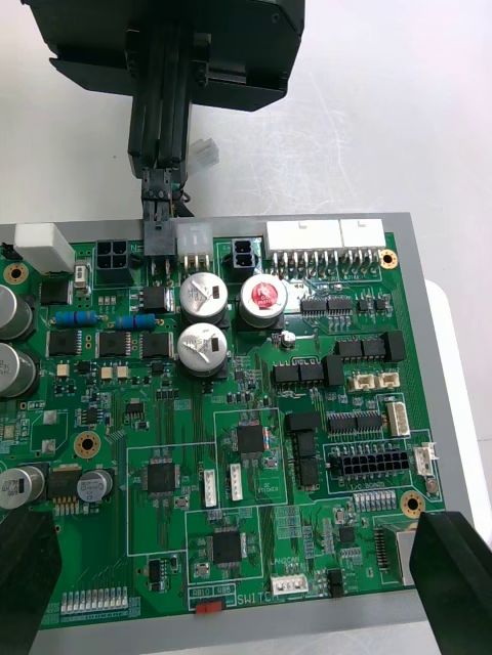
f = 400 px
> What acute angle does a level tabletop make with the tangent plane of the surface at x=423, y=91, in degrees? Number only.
0
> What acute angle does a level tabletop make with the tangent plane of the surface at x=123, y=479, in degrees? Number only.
2
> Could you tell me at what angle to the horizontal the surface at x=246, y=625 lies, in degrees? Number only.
2
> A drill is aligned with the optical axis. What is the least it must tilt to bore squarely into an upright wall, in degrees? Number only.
73
